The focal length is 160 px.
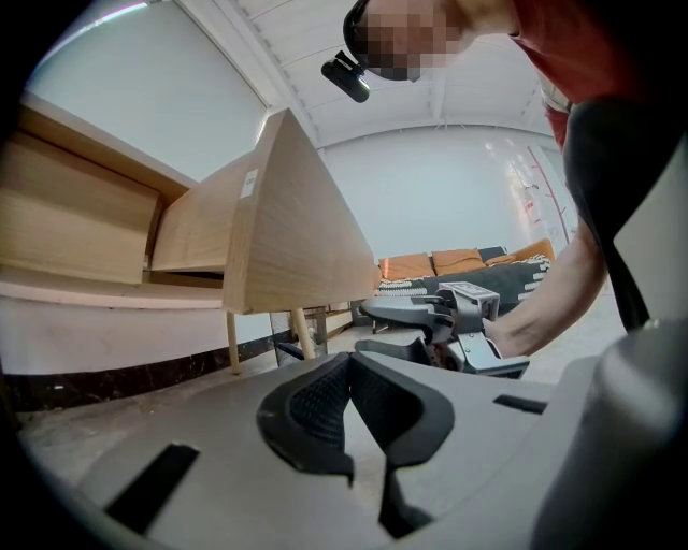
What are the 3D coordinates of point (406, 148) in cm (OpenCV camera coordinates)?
(87.7, -171.2, 183.5)

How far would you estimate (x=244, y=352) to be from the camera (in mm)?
754

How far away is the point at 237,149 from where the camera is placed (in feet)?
3.603

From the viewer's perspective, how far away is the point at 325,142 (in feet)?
6.830

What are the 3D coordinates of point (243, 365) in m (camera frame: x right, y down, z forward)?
(-0.496, 0.467, 0.664)

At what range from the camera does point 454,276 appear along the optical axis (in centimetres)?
108.6

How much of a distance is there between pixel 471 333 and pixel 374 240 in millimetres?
1797

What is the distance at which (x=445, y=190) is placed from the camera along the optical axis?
1676mm

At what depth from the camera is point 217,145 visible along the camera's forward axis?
0.880 m

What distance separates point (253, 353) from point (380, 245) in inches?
63.64

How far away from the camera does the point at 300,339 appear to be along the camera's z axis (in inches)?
18.94

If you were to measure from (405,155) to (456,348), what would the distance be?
2.488 metres

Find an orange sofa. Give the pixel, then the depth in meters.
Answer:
[457,262], 1.308 meters

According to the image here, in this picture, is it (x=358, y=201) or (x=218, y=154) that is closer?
(x=218, y=154)

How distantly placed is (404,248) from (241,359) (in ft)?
5.910

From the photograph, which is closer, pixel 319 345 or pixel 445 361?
pixel 445 361

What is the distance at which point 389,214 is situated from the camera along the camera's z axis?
184.9 cm

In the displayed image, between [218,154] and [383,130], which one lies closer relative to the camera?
[218,154]
